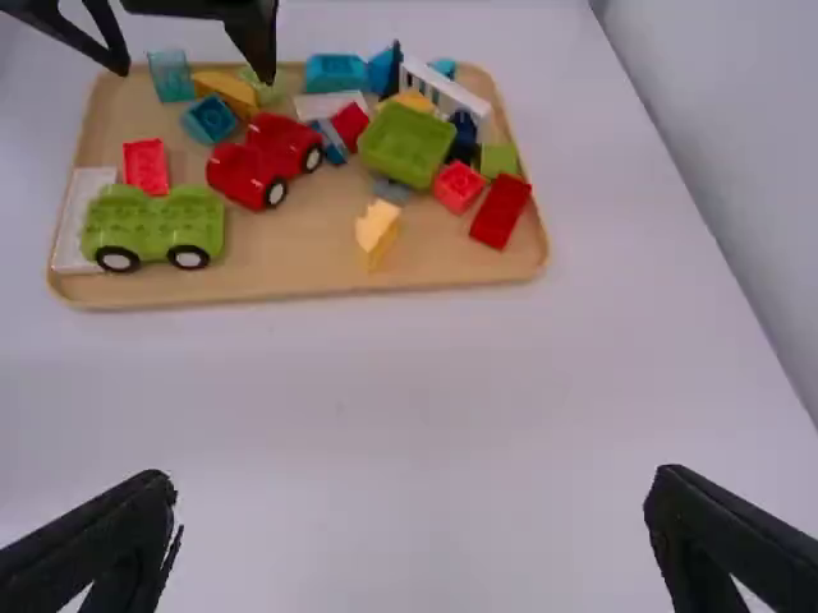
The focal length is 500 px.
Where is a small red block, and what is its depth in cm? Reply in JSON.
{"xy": [495, 220], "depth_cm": 40.5}
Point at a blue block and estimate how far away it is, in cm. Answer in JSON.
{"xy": [169, 67], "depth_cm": 45.0}
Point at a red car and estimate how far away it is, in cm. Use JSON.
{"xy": [251, 173], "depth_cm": 39.2}
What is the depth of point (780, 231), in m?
0.416
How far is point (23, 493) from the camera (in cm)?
29.4
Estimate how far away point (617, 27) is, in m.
0.611
